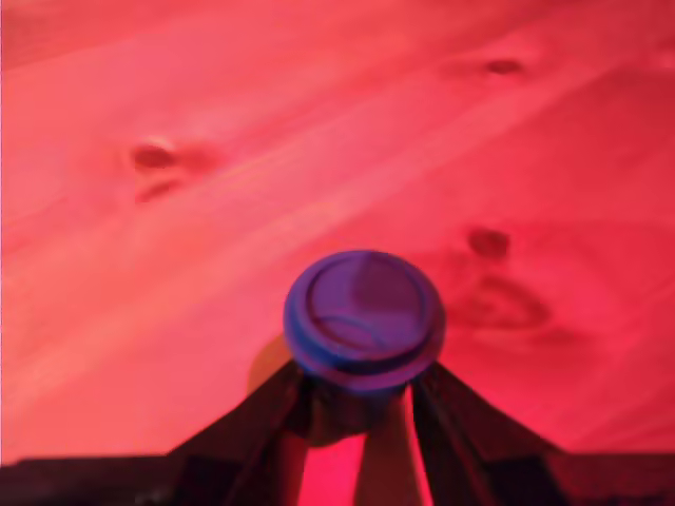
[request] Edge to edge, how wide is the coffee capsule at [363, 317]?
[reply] About 33mm
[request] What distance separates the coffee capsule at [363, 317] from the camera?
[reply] About 99mm
